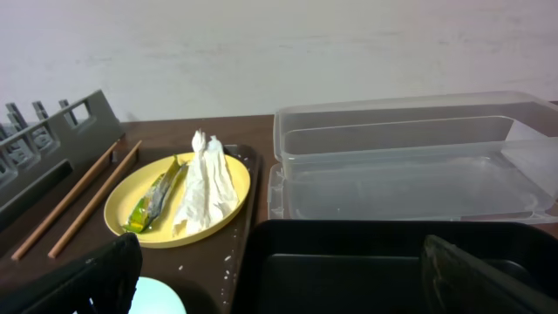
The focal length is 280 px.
To get the yellow plate near 139,182 out of the picture by the shortest sideways route, do I slide it right or left?
Answer: left
From the camera's view, which side of the gripper, left or right, is the same side the snack wrapper near 156,200 is on?
Answer: left
Which side edge, right or left, could the snack wrapper near 156,200 reach only after the longer sideways trip?
Answer: right
